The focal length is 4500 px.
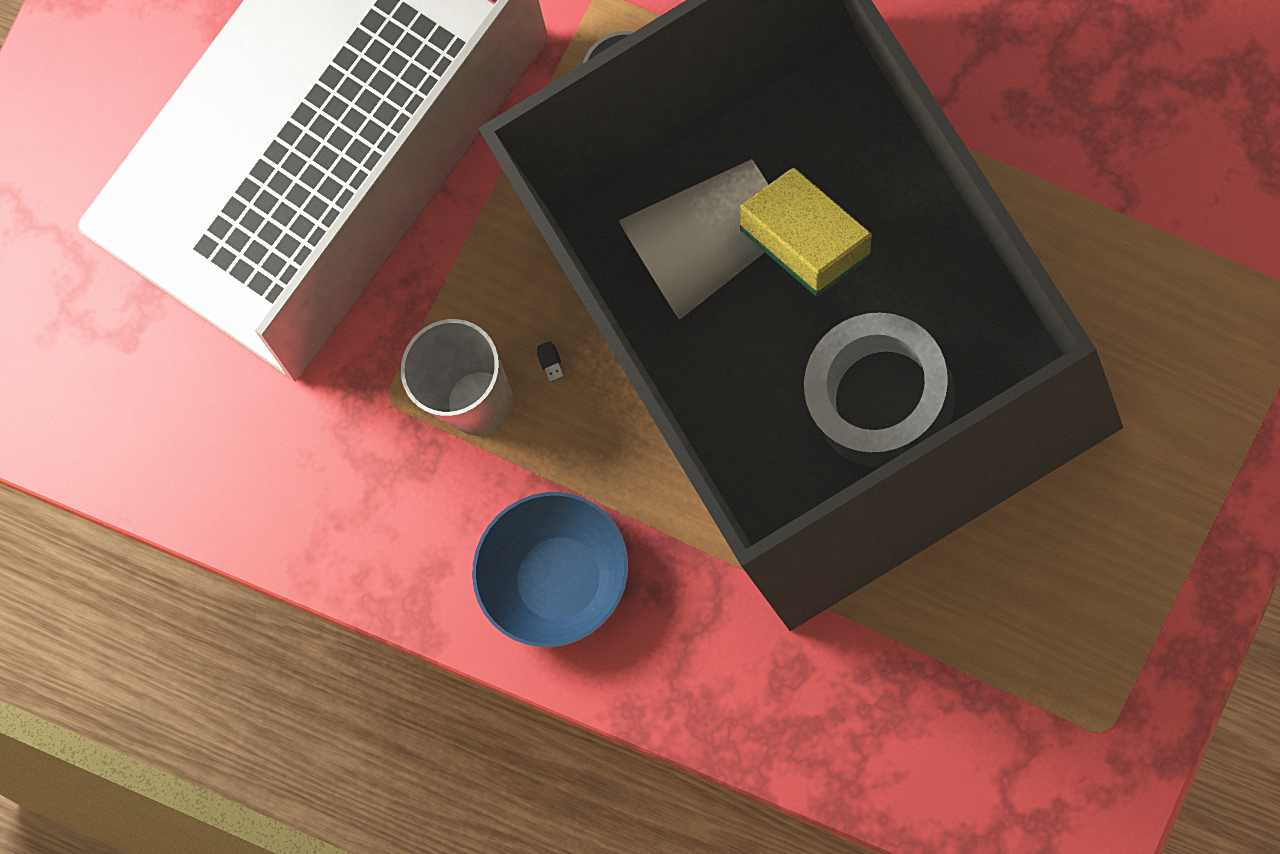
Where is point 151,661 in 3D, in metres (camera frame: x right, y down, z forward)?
(-0.477, 0.229, 4.399)

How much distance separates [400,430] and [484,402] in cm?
13.3

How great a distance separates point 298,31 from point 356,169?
0.431ft

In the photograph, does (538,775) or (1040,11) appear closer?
(1040,11)

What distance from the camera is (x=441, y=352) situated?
3512 mm

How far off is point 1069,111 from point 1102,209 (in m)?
0.086

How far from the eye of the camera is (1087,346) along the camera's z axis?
127.83 inches

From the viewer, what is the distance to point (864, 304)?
3516 mm

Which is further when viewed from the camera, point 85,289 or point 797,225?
point 85,289

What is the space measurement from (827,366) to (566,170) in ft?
0.850

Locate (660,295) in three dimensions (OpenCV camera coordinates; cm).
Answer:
(1.6, -10.4, 355.0)

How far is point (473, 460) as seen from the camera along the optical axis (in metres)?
3.549

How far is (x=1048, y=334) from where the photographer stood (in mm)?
3481

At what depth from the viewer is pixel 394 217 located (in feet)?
11.579

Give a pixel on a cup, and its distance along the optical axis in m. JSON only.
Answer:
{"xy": [457, 377], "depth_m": 3.557}

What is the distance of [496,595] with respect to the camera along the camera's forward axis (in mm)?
3499

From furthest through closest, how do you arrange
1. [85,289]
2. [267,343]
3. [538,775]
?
[538,775] > [85,289] > [267,343]

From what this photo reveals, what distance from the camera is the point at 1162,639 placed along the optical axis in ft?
11.176
